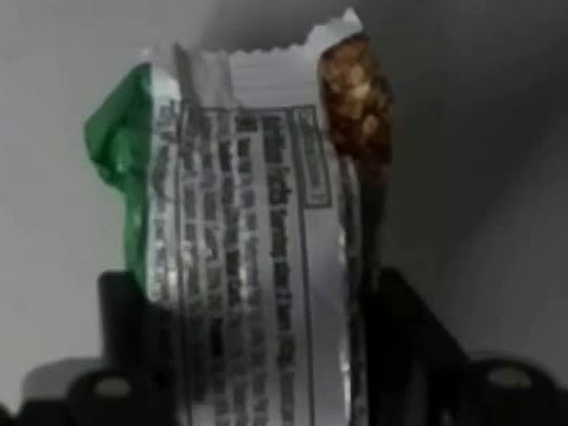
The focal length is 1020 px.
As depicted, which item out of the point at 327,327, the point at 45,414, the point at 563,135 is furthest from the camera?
the point at 563,135

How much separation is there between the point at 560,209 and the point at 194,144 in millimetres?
96

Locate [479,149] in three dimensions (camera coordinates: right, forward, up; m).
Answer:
(0.038, 0.220, 0.013)

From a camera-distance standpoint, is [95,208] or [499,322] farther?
[499,322]

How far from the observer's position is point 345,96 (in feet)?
0.554

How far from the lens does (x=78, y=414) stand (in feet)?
0.386

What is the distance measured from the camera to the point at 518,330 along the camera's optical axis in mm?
233

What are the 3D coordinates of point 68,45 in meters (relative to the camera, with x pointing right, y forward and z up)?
(-0.042, 0.198, 0.033)

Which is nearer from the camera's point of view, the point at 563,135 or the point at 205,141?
the point at 205,141

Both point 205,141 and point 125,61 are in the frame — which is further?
point 125,61

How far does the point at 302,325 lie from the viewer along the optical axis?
159 mm

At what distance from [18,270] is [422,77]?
3.58 inches

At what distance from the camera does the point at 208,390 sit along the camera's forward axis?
0.518 ft

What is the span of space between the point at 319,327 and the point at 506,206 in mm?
78

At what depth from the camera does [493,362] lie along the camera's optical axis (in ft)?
0.439

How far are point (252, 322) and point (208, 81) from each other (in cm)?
4.0

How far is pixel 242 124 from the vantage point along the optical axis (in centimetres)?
16.3

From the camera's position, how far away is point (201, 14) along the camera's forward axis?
0.661 feet

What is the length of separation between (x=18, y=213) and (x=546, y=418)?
122mm

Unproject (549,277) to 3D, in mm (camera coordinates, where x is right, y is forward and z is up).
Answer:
(54, 231, -14)

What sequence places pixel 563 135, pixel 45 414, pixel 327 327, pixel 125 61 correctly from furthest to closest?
pixel 563 135
pixel 125 61
pixel 327 327
pixel 45 414

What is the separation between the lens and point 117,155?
17.1 cm
